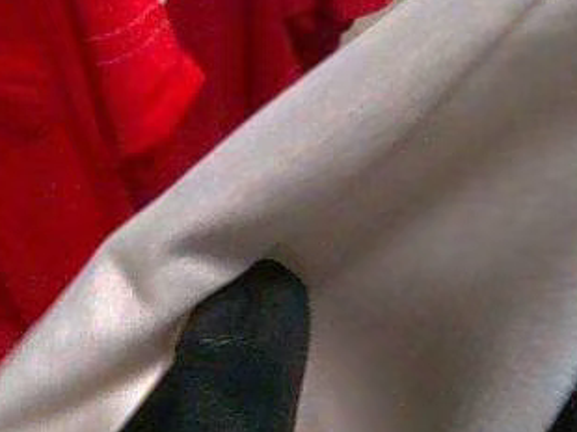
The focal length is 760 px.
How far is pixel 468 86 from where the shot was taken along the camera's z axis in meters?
0.076

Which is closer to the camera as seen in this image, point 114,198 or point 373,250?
point 373,250

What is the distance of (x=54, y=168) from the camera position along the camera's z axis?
0.548 metres

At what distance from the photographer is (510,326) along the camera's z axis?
74 mm

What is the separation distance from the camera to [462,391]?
0.078m

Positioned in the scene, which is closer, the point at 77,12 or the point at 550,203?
the point at 550,203

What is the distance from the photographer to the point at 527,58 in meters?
0.073

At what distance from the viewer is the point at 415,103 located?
7.8cm

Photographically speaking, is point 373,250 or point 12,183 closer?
point 373,250

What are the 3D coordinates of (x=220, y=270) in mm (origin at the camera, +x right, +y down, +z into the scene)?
(-7, 6, 87)

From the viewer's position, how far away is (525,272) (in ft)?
0.245

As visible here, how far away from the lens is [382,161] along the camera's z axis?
8.2cm

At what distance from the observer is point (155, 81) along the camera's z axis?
482 mm

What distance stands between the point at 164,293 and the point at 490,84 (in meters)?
0.043

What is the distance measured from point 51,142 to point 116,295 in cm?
46.4

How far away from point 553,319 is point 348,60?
0.035 meters

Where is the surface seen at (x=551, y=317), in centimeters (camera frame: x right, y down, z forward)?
(2.5, 1.0, 7.0)

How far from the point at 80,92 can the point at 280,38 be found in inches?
11.53

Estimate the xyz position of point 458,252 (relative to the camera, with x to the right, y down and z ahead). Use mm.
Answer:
(19, 4, 83)

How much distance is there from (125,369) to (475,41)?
5.5cm

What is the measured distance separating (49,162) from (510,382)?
513 millimetres
